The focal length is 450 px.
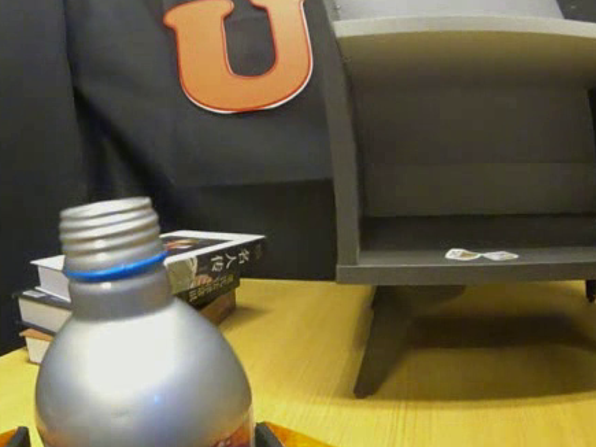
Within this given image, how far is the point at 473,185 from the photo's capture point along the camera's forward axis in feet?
1.717

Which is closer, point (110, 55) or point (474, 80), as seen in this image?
point (474, 80)

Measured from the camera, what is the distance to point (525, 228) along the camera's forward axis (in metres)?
0.426

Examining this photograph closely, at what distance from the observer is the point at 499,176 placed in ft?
1.686

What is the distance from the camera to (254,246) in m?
0.519

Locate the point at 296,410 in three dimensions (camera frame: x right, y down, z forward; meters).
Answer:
(0.008, 0.179, 0.347)

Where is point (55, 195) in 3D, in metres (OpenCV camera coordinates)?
(-0.472, -0.069, 0.765)

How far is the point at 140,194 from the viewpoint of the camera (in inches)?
31.96

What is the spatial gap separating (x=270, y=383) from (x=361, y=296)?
273mm

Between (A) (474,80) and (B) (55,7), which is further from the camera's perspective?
(B) (55,7)

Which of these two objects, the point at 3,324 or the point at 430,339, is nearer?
the point at 430,339

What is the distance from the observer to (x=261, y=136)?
2.429 ft

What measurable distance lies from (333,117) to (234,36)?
552 millimetres

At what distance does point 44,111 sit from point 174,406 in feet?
2.809

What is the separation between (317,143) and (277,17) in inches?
10.81

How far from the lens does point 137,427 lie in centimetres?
9.1

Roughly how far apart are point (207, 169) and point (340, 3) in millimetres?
402

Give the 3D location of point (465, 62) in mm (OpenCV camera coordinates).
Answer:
(169, -166, 369)

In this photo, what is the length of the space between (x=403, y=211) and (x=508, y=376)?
258 millimetres

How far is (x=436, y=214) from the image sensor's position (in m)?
0.538

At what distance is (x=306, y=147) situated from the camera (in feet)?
2.373
